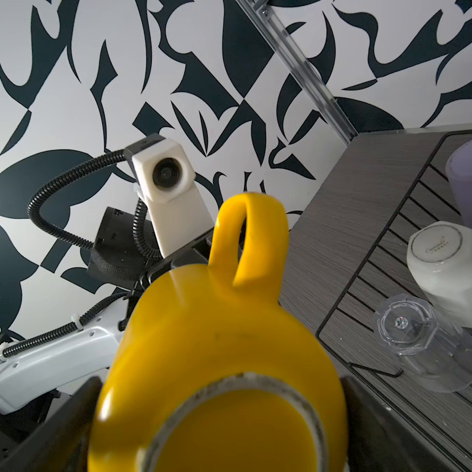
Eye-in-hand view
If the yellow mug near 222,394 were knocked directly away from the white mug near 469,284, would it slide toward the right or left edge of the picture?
left

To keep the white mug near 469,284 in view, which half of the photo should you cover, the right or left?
left

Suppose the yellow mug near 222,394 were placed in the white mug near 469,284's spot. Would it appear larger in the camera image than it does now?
no

